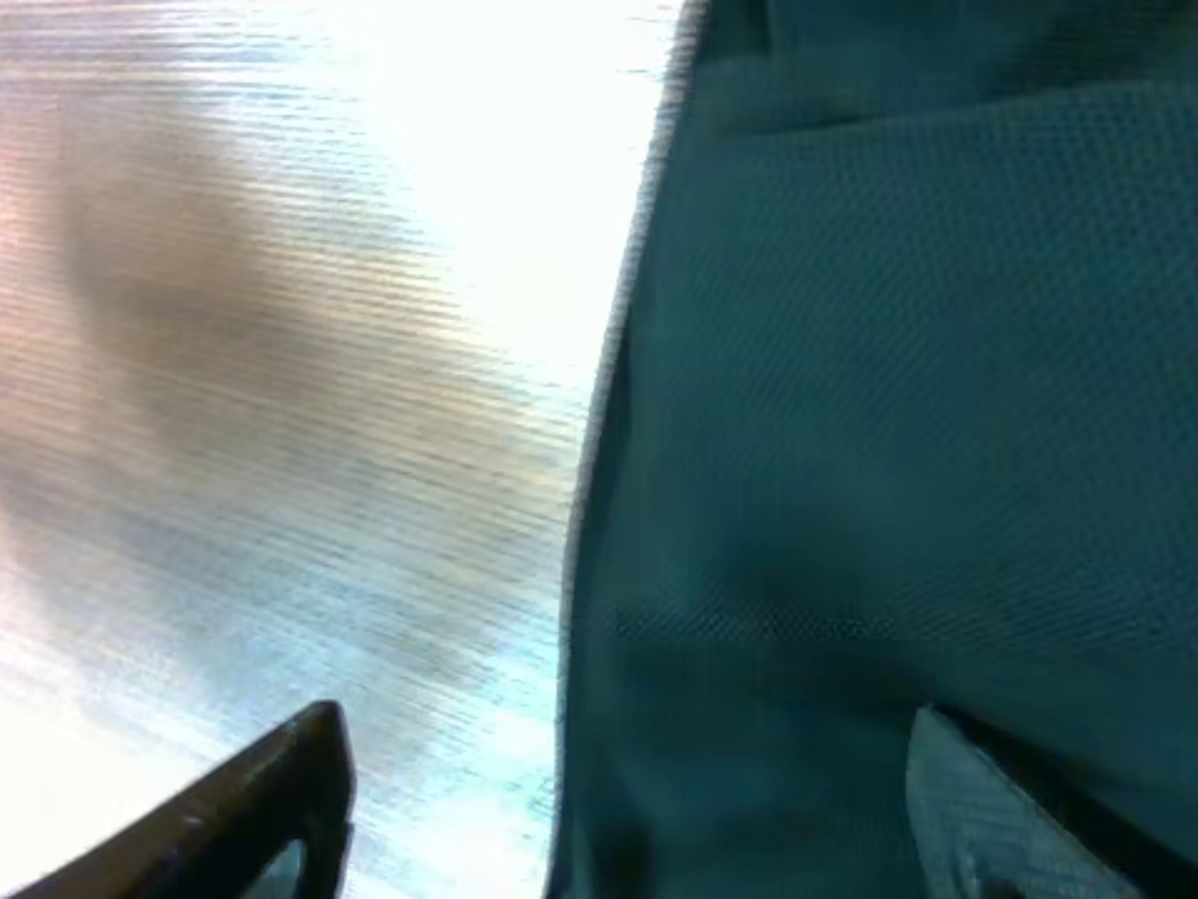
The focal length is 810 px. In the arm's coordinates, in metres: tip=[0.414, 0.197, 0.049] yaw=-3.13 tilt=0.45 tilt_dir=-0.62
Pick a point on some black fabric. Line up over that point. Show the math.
Black fabric: pixel (1024, 470)
Spot straight below the gripper: (726, 637)
Error right in the image ≈ 0.039 m
Error up in the image ≈ 0.032 m
Image right, in the arm's axes = (cos(yaw), sin(yaw)) = (cos(-3.13), sin(-3.13)) = (-1.000, -0.012)
Image up, in the arm's axes = (-sin(yaw), cos(yaw)) = (0.012, -1.000)
Move = error right × image right + error up × image up = 0.039 × (-1.000, -0.012) + 0.032 × (0.012, -1.000) = (-0.039, -0.032) m
Target = tip + move = (0.414, 0.197) + (-0.039, -0.032) = (0.375, 0.165) m
Length of the move = √((-0.039)² + (-0.032)²) = 0.050 m
Lined up already (within 0.02 m)? 0.050 ≥ 0.02, so no
